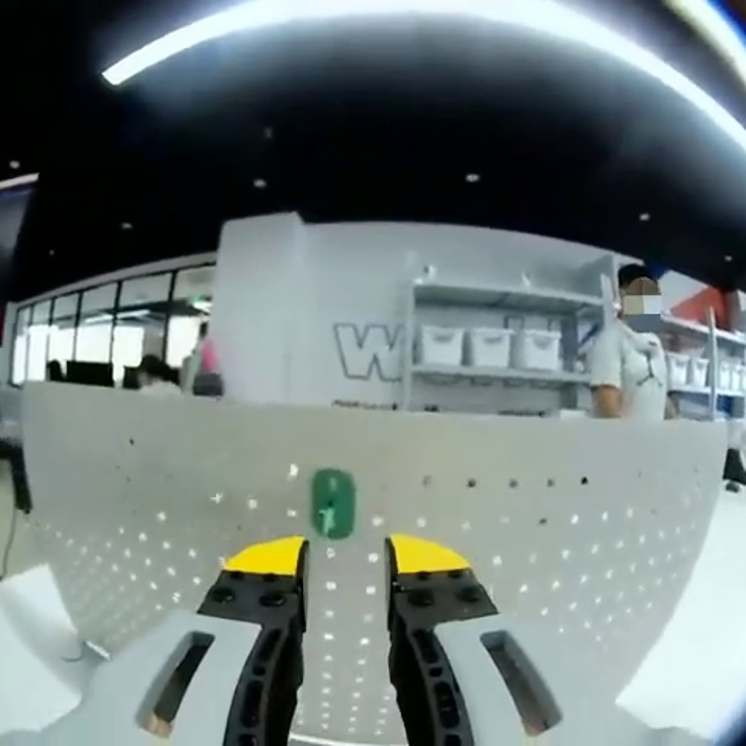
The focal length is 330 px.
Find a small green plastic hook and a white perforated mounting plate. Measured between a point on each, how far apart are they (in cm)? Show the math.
Small green plastic hook: at (333, 504), depth ≈ 18.2 cm
White perforated mounting plate: at (543, 529), depth ≈ 16.4 cm
Offset across the image ≈ 13.1 cm
Depth offset = 18.2 - 16.4 = 1.8 cm
Total distance = √(offset across the image² + depth offset²) = √(13.1² + 1.8²) = 13.2 cm
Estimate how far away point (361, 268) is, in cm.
271.4
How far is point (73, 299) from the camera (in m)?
3.76
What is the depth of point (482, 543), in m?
0.17
